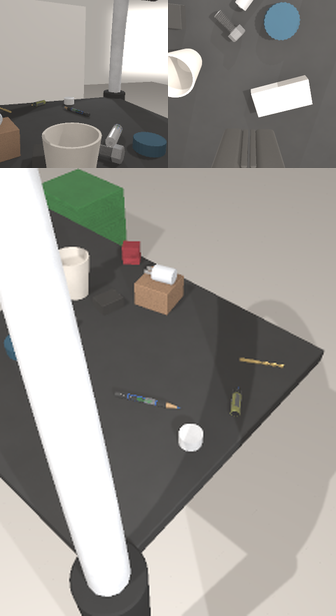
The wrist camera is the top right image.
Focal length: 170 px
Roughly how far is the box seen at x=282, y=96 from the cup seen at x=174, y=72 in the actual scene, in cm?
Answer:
I get 20.1 cm.
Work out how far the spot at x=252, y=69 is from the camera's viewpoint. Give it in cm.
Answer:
Somewhere near 33.2 cm.
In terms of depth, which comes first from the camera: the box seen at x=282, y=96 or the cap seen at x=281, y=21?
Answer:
The cap, by the look of it.
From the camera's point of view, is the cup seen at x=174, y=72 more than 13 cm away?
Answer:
yes
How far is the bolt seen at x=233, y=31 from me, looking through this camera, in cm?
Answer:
It's roughly 27.9 cm from the lens.
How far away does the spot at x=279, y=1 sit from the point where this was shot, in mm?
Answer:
About 284 mm.
